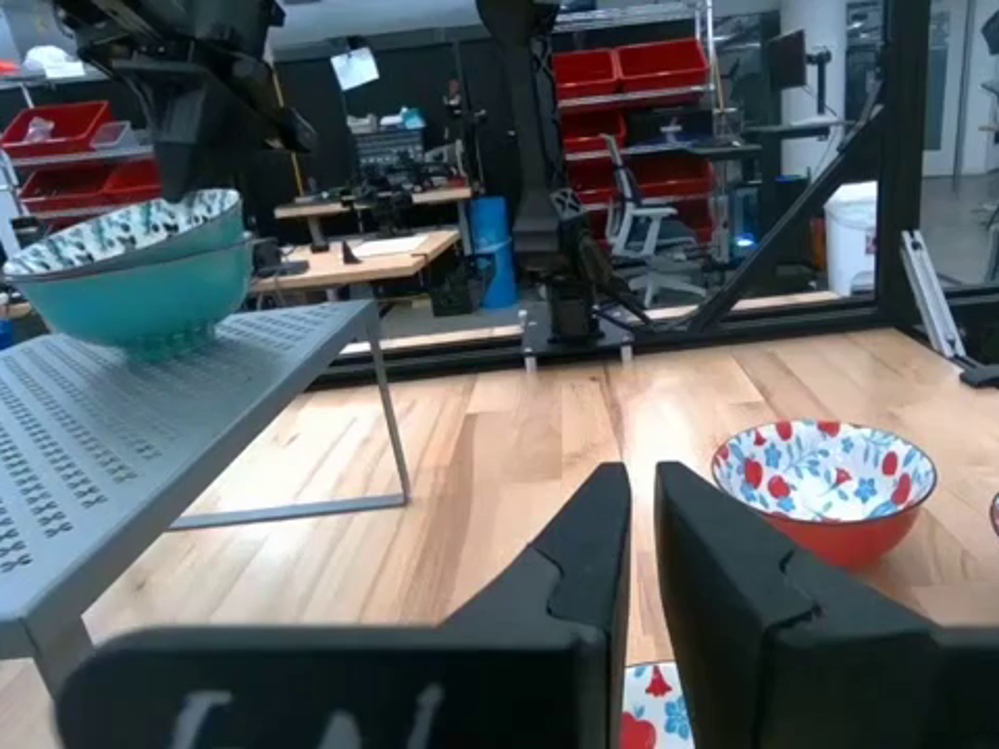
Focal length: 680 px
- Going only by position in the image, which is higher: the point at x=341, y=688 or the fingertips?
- the fingertips
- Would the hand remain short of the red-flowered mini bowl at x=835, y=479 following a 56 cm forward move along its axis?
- no
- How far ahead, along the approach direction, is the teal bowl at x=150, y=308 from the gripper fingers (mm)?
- 234 mm
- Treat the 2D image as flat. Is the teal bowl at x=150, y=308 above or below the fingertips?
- above
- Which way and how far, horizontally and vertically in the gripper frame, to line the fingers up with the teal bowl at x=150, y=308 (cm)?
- left by 23.1 cm / down by 2.6 cm
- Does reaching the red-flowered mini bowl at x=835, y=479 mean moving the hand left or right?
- right
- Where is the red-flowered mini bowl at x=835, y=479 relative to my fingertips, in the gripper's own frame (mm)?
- right by 148 mm / down by 148 mm / forward by 282 mm
